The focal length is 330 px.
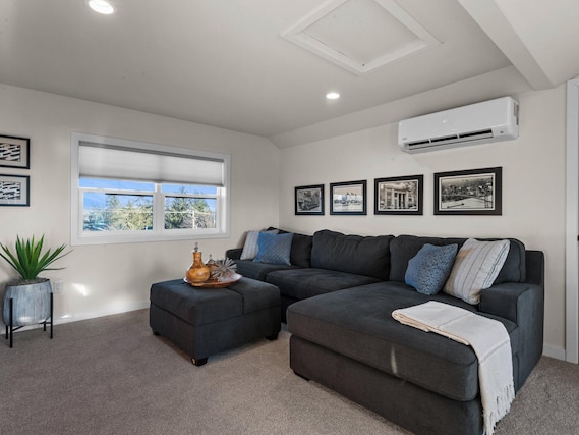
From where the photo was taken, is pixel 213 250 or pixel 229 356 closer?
pixel 229 356

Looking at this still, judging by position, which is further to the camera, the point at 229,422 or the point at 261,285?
the point at 261,285

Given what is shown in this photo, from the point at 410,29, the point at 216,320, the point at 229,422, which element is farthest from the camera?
the point at 216,320

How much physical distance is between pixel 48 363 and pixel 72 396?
2.14ft

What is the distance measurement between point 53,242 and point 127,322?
3.62ft

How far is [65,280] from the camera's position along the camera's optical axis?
3443mm

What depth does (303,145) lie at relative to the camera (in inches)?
196

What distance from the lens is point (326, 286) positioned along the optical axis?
10.2 feet

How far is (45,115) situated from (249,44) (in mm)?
2378

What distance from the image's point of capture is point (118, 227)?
12.8ft

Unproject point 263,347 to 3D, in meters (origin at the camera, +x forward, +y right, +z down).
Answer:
(2.81, -0.22, 1.10)

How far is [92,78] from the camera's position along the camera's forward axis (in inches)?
118

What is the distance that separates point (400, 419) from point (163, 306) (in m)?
2.04

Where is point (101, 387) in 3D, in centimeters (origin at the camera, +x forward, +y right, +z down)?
(217, -123, 111)

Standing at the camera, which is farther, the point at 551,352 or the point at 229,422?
the point at 551,352

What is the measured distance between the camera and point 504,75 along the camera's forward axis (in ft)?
9.02

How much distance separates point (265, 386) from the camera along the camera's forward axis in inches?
86.8

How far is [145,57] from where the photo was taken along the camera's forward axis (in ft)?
8.44

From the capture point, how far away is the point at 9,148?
3145 millimetres

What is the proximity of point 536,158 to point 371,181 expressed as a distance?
1.66 meters

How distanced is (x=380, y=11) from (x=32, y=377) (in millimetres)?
3311

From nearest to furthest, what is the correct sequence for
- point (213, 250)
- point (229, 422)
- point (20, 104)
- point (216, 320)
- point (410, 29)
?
point (229, 422) → point (410, 29) → point (216, 320) → point (20, 104) → point (213, 250)

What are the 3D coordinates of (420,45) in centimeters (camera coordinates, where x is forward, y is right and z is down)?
(238, 93, -122)
